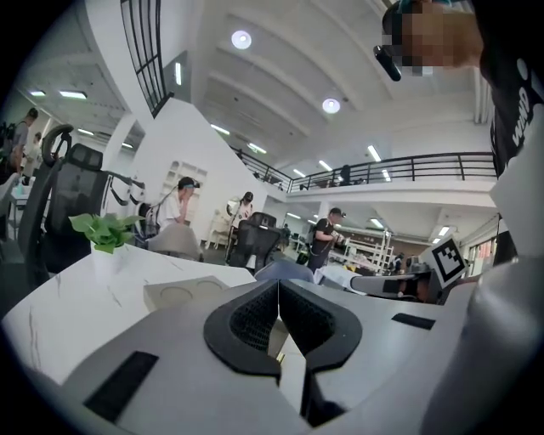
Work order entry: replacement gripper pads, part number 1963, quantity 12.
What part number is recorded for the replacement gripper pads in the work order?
The recorded part number is 1963.

How far is the point at x=262, y=217 from me, looking through this camera? Roughly is fine.
about 1.4 metres

Would you say the container at x=183, y=295 lies more than 0.5 metres from where the camera is?
no

Can you tell me which is farther away, the point at x=212, y=234 or the point at x=306, y=126?
the point at x=306, y=126

Which is nearer to us in this shot, the point at x=172, y=126 or the point at x=323, y=120?
the point at x=172, y=126

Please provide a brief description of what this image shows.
A black-jawed gripper is positioned at a white table with a potted plant, in a spacious, high-ceilinged indoor workspace where several people are present.

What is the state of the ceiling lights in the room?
Switched on

